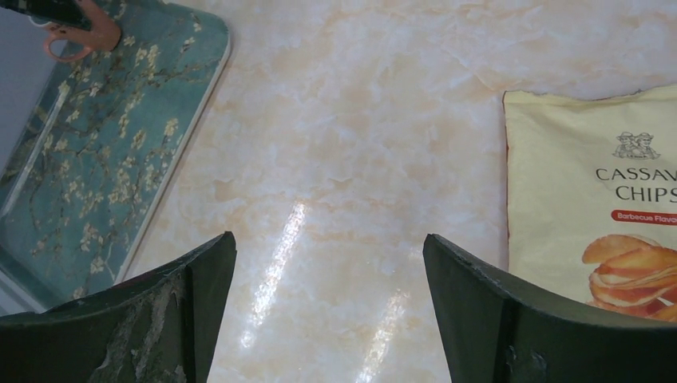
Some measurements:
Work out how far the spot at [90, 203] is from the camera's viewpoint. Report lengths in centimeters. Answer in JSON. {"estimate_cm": 47.7}
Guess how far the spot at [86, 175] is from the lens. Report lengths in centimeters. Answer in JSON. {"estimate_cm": 48.8}
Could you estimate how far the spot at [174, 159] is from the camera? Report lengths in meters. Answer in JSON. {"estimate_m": 0.442}
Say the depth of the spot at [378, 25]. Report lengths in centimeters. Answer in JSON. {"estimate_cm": 39.2}
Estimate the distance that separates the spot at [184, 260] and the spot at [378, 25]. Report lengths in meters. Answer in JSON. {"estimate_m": 0.367}
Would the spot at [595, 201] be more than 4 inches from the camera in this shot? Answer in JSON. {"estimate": true}
